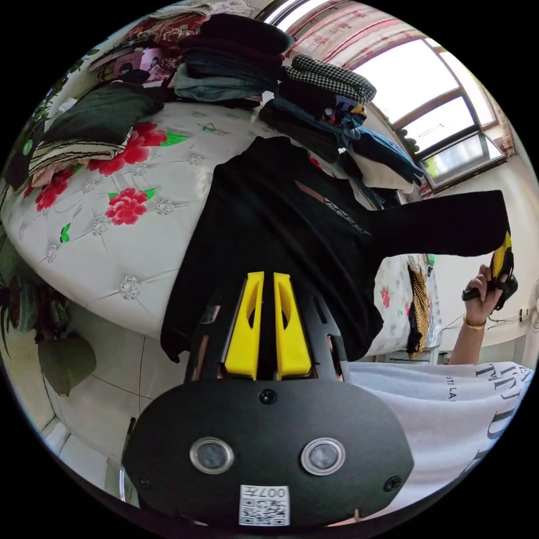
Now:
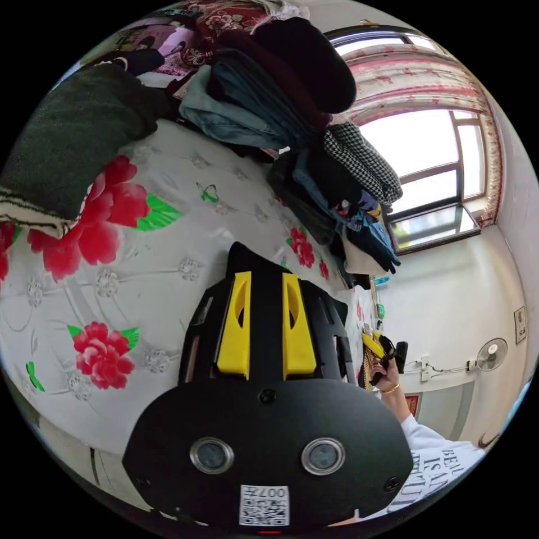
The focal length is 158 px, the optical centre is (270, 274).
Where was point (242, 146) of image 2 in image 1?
[229, 100]
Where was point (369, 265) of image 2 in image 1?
[388, 176]
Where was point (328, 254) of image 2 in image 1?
[342, 172]
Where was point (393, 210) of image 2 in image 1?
[420, 147]
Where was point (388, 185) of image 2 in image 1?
[358, 85]
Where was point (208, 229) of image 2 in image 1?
[208, 142]
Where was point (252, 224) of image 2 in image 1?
[247, 140]
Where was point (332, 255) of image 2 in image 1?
[347, 174]
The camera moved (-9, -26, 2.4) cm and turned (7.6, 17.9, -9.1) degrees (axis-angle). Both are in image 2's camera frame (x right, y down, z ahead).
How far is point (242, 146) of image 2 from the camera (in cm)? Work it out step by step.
Same point in image 1: (229, 100)
Lens distortion: too large to triangulate
Depth ≈ 38.6 cm
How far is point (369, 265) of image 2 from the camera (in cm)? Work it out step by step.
Same point in image 1: (388, 176)
Lens distortion: too large to triangulate
Depth ≈ 72.8 cm
